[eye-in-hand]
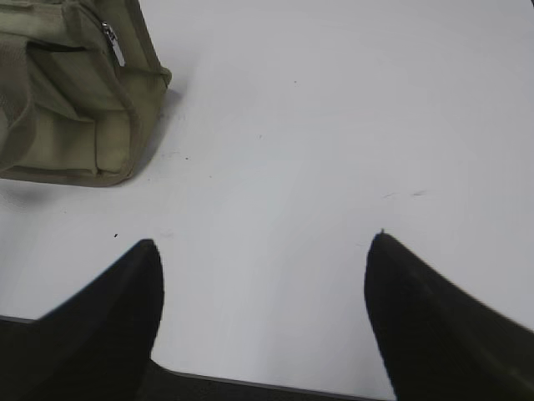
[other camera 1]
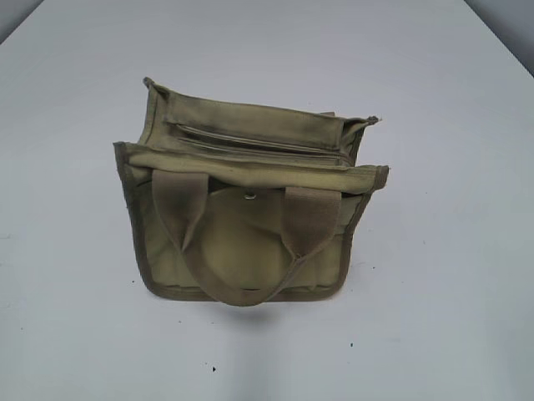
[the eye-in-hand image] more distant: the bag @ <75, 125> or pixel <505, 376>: The bag @ <75, 125>
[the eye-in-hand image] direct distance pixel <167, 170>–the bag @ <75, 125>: 9.8 centimeters
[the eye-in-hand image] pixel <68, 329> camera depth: 7.6 centimeters
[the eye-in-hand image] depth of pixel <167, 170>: 44.0 centimeters
